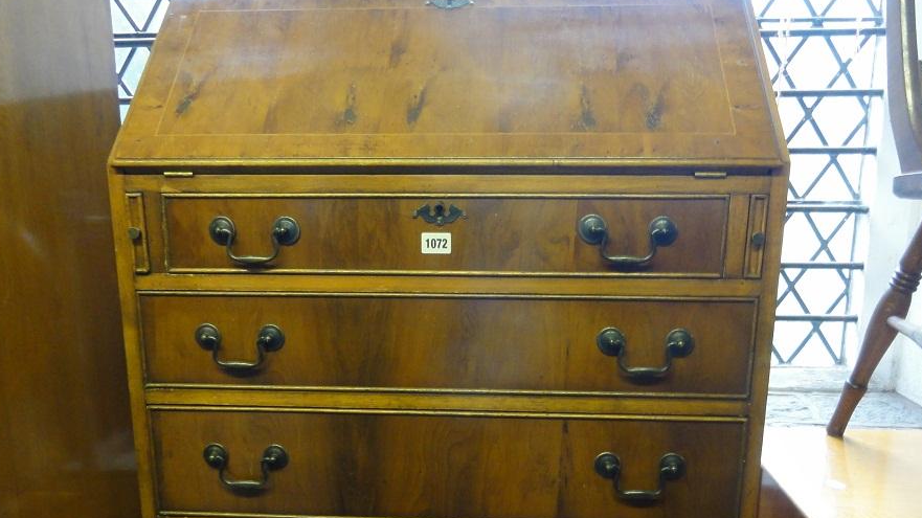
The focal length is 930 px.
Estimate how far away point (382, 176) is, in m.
1.02
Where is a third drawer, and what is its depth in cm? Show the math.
Pixel: (451, 469)
Endpoints: (155, 459), (738, 473)
Span in pixels = sqrt((738 - 155)^2 + (473 - 459)^2) = 583 px
Actual span ≈ 68.6 cm
Depth = focal length * actual span / span in pixels = 930 * 68.6 / 583 = 109.4 cm
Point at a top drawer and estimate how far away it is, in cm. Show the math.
Pixel: (446, 232)
Endpoints: (167, 232), (724, 237)
Span in pixels = sqrt((724 - 167)^2 + (237 - 232)^2) = 557 px
Actual span ≈ 61.8 cm
Depth = focal length * actual span / span in pixels = 930 * 61.8 / 557 = 103.2 cm
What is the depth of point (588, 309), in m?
1.04
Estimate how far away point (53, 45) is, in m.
1.25
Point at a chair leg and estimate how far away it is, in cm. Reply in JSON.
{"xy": [890, 309], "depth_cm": 133.0}
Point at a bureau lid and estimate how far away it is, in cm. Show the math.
Pixel: (454, 84)
Endpoints: (138, 89), (765, 79)
Span in pixels = sqrt((765 - 138)^2 + (89 - 79)^2) = 627 px
Actual span ≈ 72.2 cm
Depth = focal length * actual span / span in pixels = 930 * 72.2 / 627 = 107.1 cm
